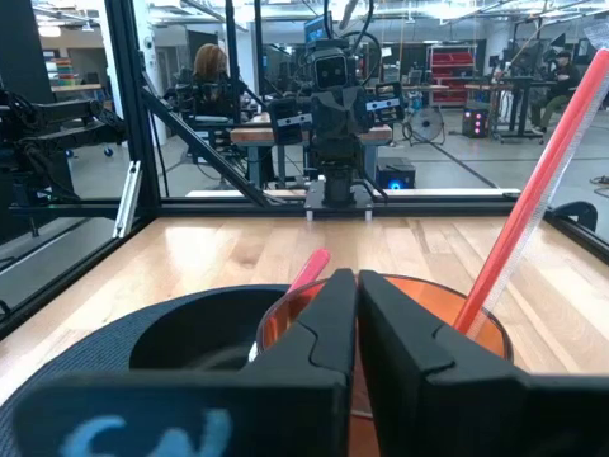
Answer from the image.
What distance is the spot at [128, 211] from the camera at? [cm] 80.7 cm
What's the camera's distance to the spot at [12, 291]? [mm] 560 mm
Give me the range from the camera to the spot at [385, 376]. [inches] 3.2 in
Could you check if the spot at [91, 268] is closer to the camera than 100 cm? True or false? true
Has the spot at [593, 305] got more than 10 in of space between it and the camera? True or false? true
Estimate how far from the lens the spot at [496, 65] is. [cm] 460.4 cm
